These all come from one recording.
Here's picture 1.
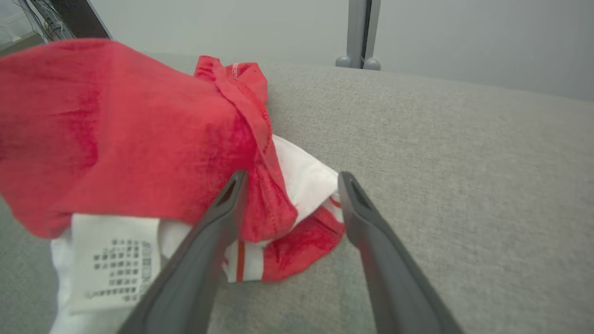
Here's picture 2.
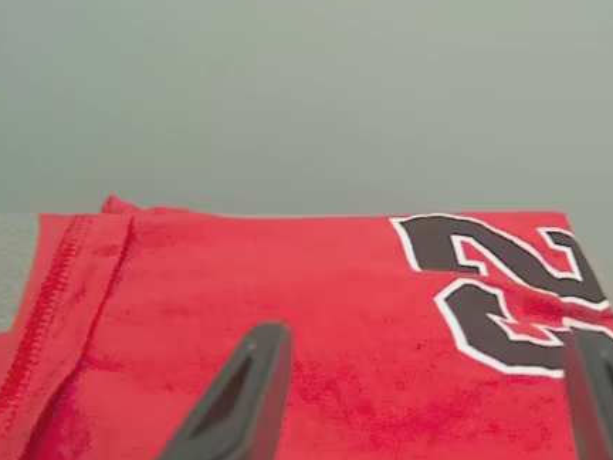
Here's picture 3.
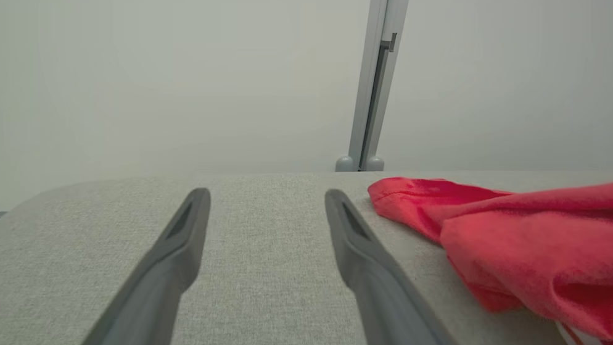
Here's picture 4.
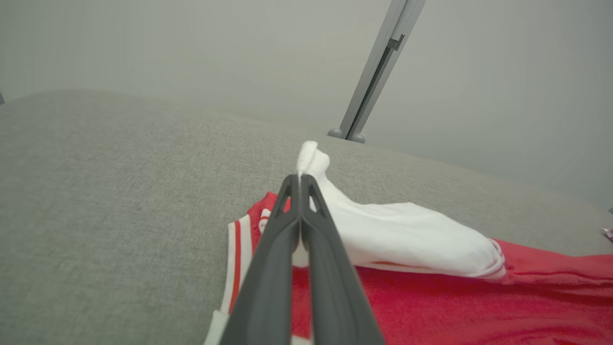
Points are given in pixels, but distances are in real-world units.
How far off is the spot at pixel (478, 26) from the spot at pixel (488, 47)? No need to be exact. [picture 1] Best guess: 5 cm.
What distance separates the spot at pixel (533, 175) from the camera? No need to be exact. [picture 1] Estimated at 15 cm.
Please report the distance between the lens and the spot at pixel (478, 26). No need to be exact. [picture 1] That's 41 cm.
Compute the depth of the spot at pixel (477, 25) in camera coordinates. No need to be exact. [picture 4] It's about 51 cm away.
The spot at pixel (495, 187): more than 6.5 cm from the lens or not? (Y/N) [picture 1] Y
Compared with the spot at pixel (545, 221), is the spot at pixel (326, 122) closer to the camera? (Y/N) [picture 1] N
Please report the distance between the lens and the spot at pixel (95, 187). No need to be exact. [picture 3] Its depth is about 36 cm.
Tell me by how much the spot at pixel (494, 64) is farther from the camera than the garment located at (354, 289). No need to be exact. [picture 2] It's 44 cm deeper.
